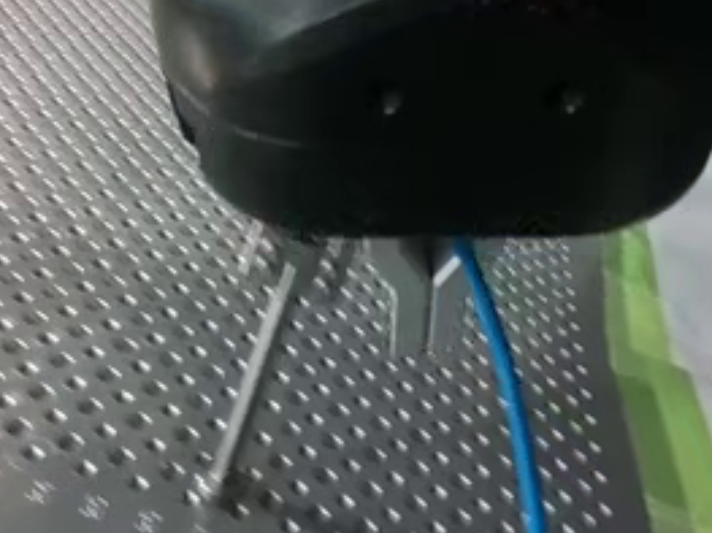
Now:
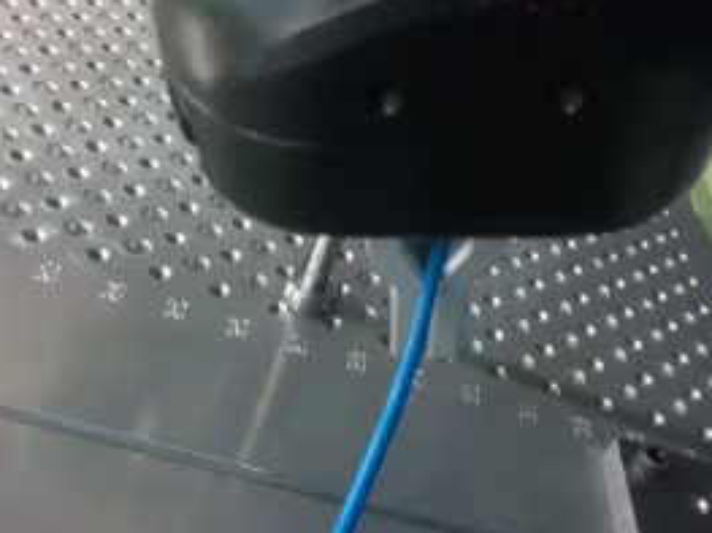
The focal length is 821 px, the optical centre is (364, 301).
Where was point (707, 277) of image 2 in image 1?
[610, 442]
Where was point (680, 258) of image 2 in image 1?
[588, 422]
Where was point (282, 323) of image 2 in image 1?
[190, 515]
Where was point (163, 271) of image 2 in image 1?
[87, 467]
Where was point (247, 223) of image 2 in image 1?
[174, 408]
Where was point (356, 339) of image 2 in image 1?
[259, 528]
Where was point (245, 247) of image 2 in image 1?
[168, 436]
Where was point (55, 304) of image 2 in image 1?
out of view
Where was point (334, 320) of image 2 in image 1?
[240, 509]
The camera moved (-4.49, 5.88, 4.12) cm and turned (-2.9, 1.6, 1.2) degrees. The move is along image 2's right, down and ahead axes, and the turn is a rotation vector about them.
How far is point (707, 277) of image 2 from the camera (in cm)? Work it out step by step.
Match in image 1: (610, 442)
Lens distortion: small
With the camera's turn undone = (610, 442) rotated by (2.9, -1.6, -1.2) degrees = (586, 394)
Shift in x = 586 − 707 = -121 px
Pixels from centre = 586 − 364 = 222 px
Depth = (focal length × move right − pixels from centre × move ahead) ÷ shift = (821 × (-4.49) − 222 × 4.12) ÷ (-121) = (-3686.29 − 914.64) ÷ (-121) = -4600.93 ÷ (-121) = 38.0 cm
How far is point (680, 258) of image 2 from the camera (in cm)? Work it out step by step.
Match in image 1: (588, 422)
Lens distortion: small
With the camera's turn undone = (588, 422) rotated by (2.9, -1.6, -1.2) degrees = (564, 375)
Shift in y = 375 − 258 = 117 px
Pixels from centre = 375 − 301 = 74 px
Depth = (focal length × move down − pixels from centre × move ahead) ÷ shift = (821 × 5.88 − 74 × 4.12) ÷ 117 = (4827.48 − 304.88) ÷ 117 = 4522.6 ÷ 117 = 38.7 cm
